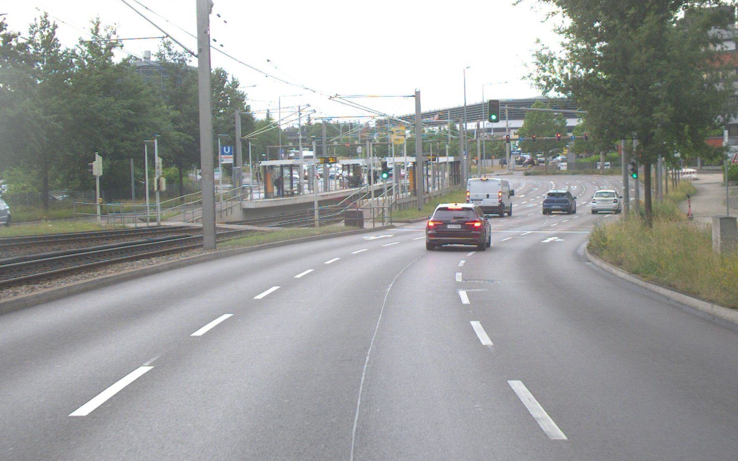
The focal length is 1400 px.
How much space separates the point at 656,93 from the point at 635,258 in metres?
5.59

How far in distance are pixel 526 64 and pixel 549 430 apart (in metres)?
30.5

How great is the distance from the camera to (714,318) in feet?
61.7

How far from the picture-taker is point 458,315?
19.0 m

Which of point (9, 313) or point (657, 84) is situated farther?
point (657, 84)

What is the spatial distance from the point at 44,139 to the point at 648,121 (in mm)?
49554

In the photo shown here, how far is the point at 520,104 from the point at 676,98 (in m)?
28.8

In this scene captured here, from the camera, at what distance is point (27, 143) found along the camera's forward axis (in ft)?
262

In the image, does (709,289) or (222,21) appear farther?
(222,21)

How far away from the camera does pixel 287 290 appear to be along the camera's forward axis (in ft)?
77.9

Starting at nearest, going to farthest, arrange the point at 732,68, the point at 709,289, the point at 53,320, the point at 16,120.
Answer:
the point at 53,320, the point at 709,289, the point at 732,68, the point at 16,120

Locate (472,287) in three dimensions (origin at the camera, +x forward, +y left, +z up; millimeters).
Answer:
(24964, -1853, -1008)

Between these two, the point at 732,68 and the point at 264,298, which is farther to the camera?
the point at 732,68

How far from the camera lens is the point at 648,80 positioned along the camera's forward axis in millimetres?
35906

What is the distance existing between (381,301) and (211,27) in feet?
62.8

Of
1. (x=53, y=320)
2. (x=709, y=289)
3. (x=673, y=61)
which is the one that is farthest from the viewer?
(x=673, y=61)

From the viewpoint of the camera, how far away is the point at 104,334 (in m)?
15.8

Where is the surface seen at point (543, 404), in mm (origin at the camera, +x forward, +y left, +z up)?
(10745, -1343, -1324)

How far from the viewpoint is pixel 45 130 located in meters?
77.8

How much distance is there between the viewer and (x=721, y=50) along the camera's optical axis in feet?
114

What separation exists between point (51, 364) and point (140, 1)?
2701 centimetres

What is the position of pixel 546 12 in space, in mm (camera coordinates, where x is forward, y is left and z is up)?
(21624, -2756, 3356)

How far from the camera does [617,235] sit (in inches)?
1429
